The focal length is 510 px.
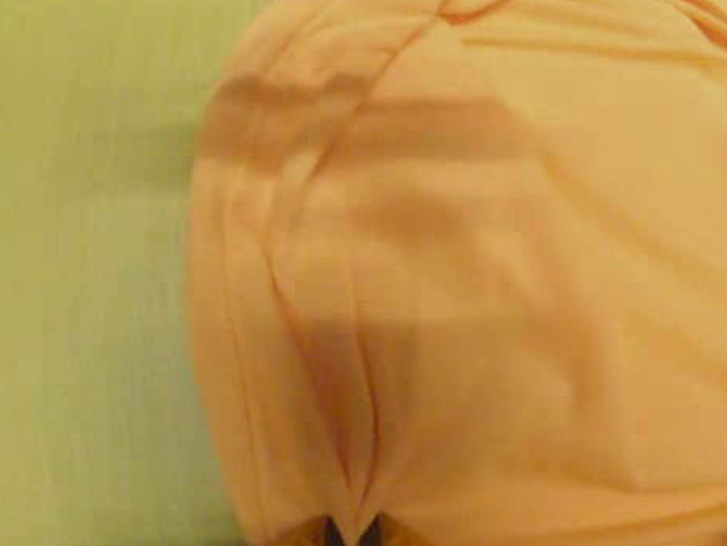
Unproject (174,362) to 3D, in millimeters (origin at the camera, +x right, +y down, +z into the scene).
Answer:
(-54, 29, 135)

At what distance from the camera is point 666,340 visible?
5.39 inches

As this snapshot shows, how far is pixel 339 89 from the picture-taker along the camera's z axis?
0.15m

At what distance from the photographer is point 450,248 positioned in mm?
138

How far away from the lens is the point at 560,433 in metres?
0.13

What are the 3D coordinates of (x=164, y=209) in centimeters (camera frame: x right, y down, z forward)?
(-6.1, -2.3, 14.6)

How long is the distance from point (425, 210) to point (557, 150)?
5.2 centimetres

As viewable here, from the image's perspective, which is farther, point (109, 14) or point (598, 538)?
point (109, 14)

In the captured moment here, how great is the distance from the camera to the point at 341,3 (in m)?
0.15

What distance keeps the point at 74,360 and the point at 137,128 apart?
89mm

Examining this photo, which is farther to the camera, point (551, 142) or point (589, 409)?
point (551, 142)

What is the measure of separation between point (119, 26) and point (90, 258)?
0.377ft

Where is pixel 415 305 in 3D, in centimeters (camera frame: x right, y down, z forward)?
(1.4, 1.0, 13.5)

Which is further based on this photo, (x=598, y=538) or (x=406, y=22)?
(x=406, y=22)

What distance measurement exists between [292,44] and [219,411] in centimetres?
12.8

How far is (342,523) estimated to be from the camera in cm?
12.3

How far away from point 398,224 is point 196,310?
62 mm

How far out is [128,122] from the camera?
0.15 metres

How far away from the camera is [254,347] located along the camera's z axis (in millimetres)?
131

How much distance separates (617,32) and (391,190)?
0.13 meters

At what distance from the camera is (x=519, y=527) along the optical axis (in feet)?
0.40
